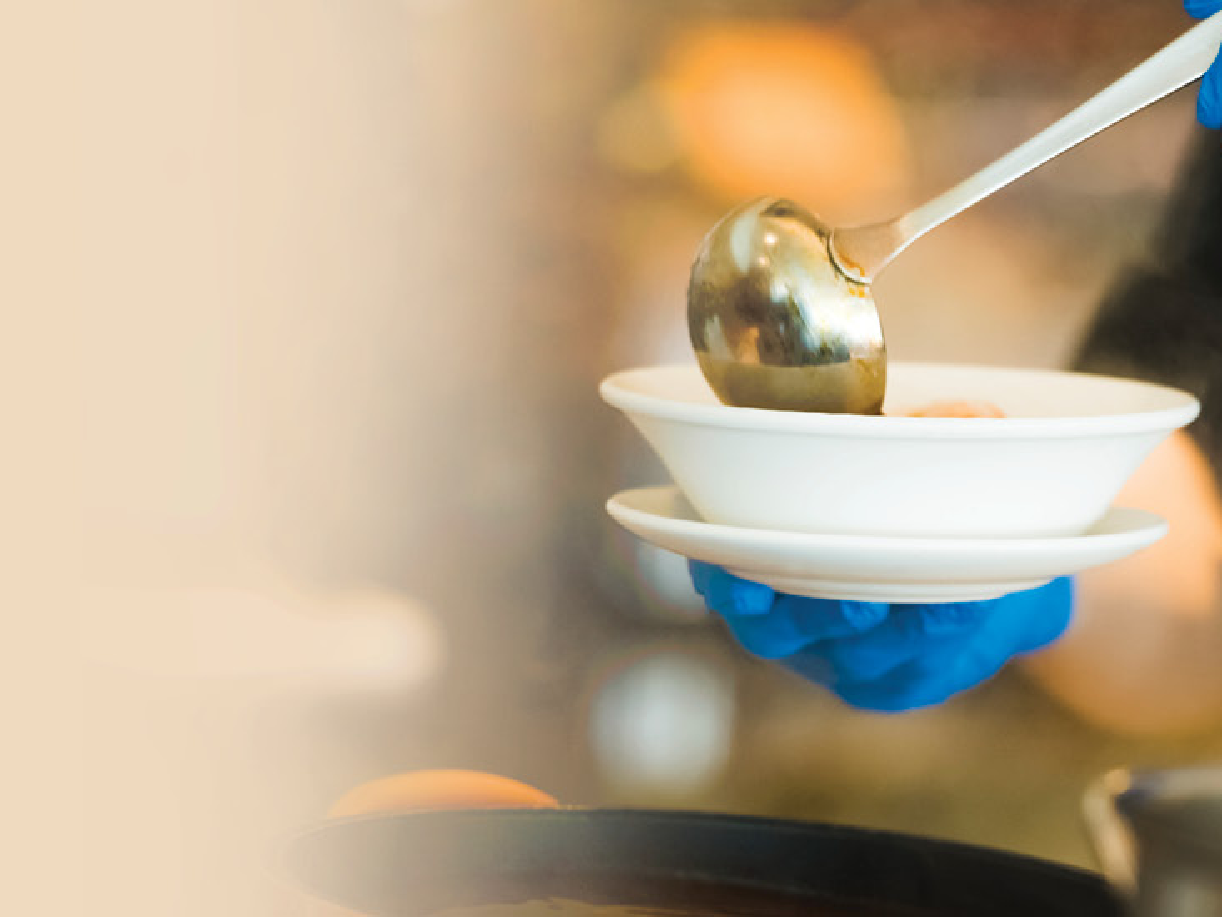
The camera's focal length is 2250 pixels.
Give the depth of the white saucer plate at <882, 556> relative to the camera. 52.6 cm
